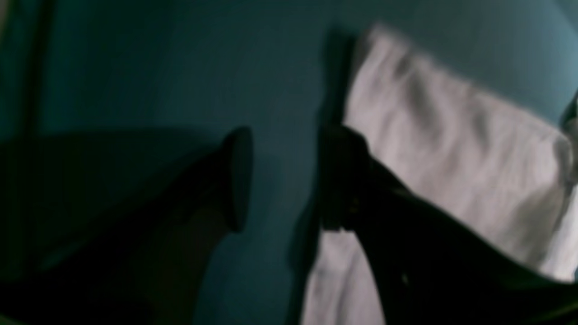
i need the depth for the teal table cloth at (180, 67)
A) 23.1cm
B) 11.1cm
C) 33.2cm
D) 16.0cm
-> B
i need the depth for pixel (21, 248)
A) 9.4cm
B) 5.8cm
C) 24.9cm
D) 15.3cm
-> A
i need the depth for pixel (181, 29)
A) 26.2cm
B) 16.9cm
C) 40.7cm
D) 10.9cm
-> D
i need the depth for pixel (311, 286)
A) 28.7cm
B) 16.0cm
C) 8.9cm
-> B
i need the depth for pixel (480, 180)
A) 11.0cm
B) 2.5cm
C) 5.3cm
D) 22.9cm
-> D
